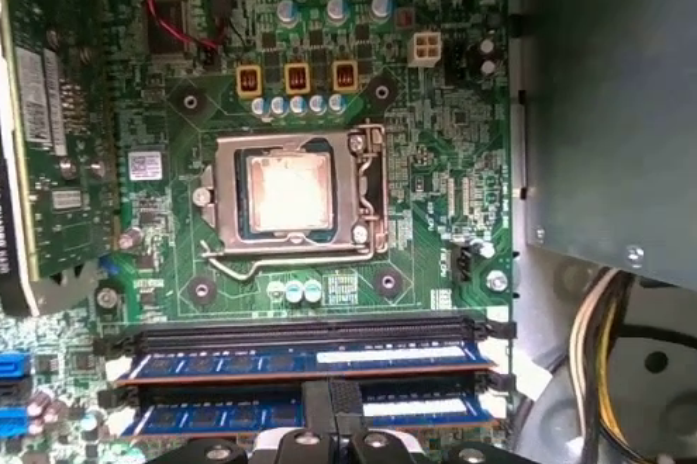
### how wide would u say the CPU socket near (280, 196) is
5.1 centimeters, roughly.

